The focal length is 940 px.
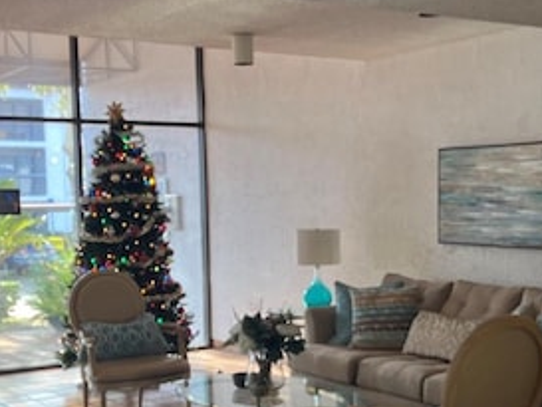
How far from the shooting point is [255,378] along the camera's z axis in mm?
5428

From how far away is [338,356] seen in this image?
6342 millimetres

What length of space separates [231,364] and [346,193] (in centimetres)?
194

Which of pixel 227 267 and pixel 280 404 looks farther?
pixel 227 267

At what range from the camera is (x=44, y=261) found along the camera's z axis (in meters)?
8.81

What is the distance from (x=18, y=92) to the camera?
880cm

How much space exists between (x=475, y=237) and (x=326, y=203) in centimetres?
206

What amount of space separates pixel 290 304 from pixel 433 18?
11.6 feet

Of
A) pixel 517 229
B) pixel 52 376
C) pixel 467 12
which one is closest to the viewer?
pixel 467 12

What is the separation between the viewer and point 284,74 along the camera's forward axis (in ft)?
29.9

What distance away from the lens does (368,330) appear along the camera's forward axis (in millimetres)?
6543

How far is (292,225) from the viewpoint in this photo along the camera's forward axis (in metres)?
9.05

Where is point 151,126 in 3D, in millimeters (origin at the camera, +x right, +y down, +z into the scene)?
(-1200, -774, 9662)

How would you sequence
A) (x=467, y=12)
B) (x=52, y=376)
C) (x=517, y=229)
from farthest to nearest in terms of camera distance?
(x=52, y=376) > (x=517, y=229) > (x=467, y=12)

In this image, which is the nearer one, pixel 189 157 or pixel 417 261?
pixel 417 261

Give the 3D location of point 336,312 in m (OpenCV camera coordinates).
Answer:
(0.49, 0.81, 6.93)

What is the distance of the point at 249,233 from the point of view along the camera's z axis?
31.0ft

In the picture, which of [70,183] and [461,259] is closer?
[461,259]

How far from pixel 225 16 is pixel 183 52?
128 inches

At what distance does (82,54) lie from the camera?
9.15m

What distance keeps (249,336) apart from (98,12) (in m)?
2.51

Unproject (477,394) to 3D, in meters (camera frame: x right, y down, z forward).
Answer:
(0.86, 0.80, 3.85)

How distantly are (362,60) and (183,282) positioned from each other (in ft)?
10.3
